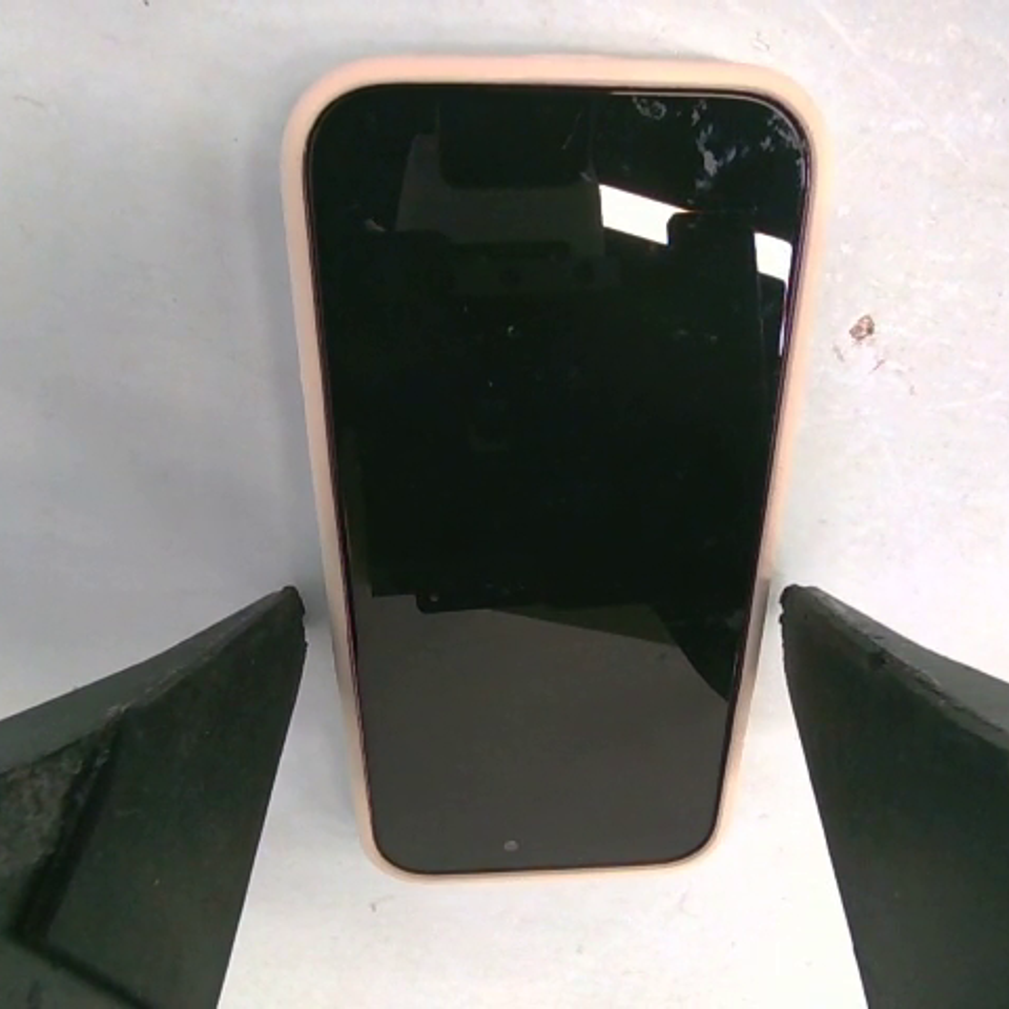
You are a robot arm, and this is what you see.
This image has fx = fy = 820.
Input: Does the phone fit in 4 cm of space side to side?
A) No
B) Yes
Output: A)
